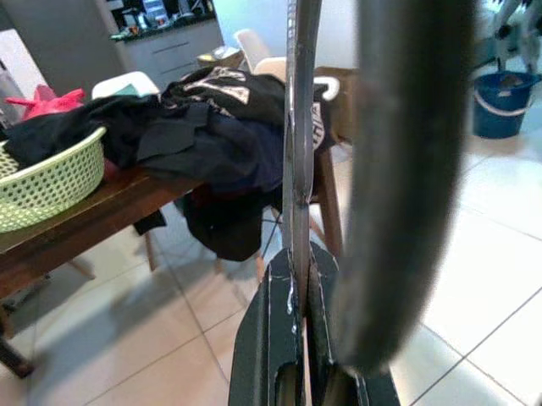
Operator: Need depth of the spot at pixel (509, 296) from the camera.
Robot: Close to 37.3 inches.
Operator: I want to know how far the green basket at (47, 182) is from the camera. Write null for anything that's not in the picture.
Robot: 18.5 inches from the camera.
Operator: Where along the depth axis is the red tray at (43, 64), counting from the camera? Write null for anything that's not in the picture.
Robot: null
